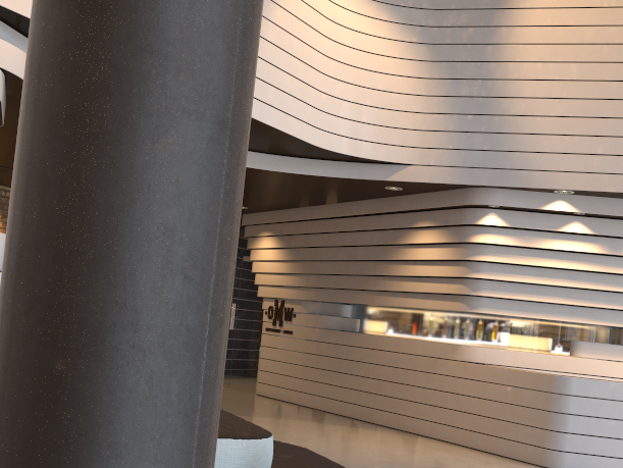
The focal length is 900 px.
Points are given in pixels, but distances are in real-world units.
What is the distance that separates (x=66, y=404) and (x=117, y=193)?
0.31 m

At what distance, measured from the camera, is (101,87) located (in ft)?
4.31

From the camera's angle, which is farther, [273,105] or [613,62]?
[613,62]

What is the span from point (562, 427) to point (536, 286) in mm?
1629

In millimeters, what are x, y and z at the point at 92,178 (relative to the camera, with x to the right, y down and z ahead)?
(-319, -80, 1302)

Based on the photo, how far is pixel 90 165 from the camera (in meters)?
1.30

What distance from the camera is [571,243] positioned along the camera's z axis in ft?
30.8

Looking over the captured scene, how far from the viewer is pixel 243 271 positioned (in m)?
14.0

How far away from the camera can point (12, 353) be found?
1317 millimetres

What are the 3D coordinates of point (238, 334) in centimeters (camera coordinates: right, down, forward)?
(-114, 157, 1386)

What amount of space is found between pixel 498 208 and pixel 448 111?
1.13 m

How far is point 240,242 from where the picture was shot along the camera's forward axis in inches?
555

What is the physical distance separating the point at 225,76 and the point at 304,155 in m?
8.08

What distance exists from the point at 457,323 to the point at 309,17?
3.94 meters

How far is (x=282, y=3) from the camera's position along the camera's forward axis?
8.23 m

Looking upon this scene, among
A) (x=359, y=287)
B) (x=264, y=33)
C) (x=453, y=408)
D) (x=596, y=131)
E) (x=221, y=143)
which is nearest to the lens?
(x=221, y=143)

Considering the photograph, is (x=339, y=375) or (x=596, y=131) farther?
(x=339, y=375)

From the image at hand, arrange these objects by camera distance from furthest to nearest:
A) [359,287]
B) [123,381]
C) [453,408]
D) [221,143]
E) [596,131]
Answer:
1. [359,287]
2. [453,408]
3. [596,131]
4. [221,143]
5. [123,381]

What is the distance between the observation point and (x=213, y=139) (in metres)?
1.38

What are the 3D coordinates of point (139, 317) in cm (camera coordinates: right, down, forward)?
(-25, 12, 130)

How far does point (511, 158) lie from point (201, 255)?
8.05m

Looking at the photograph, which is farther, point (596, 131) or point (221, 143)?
point (596, 131)

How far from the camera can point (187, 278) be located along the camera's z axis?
1340mm
